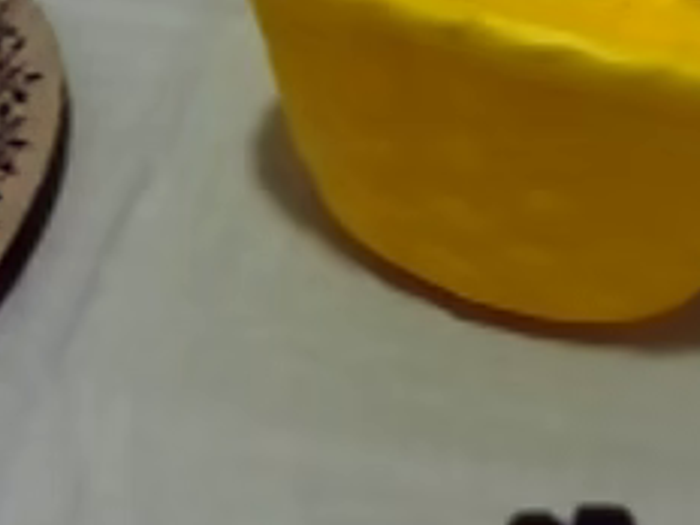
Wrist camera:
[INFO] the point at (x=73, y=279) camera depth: 354 mm
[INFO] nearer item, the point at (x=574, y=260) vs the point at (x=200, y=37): the point at (x=574, y=260)
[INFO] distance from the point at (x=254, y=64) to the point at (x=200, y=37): 29 mm
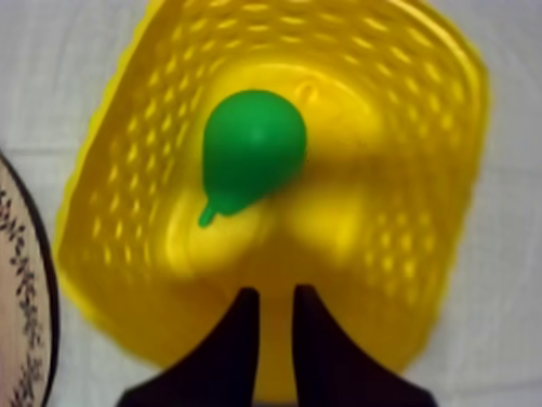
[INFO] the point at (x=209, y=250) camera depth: 281 mm
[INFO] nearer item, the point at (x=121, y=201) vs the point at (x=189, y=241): the point at (x=121, y=201)
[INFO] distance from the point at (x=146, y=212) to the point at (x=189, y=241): 46 mm
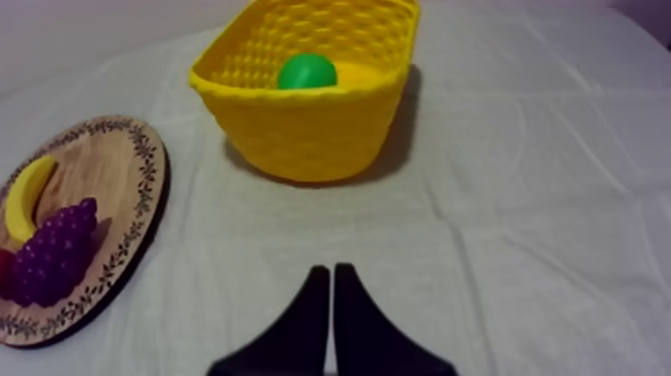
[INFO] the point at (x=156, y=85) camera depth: 484 mm
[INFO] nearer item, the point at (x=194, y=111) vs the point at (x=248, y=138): the point at (x=248, y=138)
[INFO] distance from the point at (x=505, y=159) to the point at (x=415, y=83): 146 mm
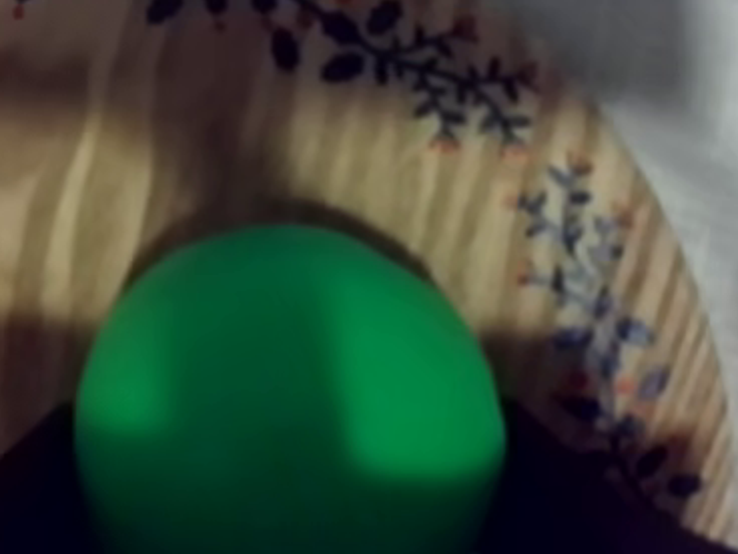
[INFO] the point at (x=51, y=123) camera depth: 132 mm
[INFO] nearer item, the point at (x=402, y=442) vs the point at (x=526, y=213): the point at (x=402, y=442)
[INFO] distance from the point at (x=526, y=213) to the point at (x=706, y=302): 50 mm
